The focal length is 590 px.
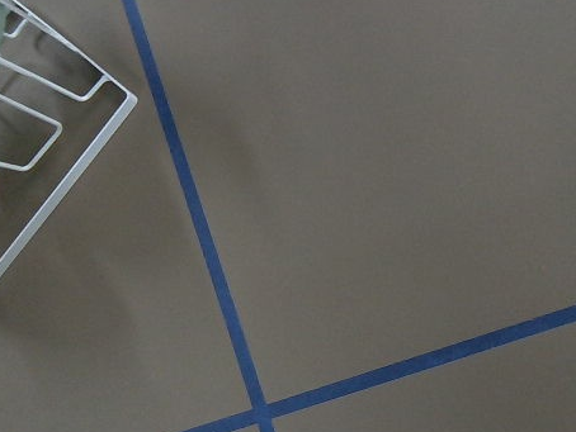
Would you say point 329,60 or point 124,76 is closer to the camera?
point 329,60

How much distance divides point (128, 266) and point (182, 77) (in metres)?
0.142

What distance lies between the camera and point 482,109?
1.285 ft

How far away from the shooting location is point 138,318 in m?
0.423

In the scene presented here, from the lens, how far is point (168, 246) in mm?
423

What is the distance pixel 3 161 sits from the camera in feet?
1.480

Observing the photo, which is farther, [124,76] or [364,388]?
[124,76]

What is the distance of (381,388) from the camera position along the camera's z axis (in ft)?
1.277

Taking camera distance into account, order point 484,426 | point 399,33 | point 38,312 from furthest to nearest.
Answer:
1. point 38,312
2. point 399,33
3. point 484,426

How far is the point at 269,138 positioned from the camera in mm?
416

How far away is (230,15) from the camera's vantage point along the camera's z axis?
0.429 m

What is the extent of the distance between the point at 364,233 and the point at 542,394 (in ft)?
0.500

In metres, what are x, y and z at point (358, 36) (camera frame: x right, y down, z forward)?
(0.049, -0.127, 0.411)

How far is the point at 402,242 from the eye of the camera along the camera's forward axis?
0.394 m

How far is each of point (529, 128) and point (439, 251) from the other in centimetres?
10.1

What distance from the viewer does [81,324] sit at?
430 mm

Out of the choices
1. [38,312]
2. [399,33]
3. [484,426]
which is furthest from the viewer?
[38,312]

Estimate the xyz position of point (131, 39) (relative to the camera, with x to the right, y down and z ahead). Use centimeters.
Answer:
(-11.6, -13.1, 44.2)

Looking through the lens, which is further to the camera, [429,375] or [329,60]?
[329,60]

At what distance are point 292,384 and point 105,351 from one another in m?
0.136

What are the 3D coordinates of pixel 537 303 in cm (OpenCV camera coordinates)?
(16.1, 5.7, 37.5)

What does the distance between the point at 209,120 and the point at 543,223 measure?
239mm

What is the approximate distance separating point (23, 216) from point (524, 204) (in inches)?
14.03
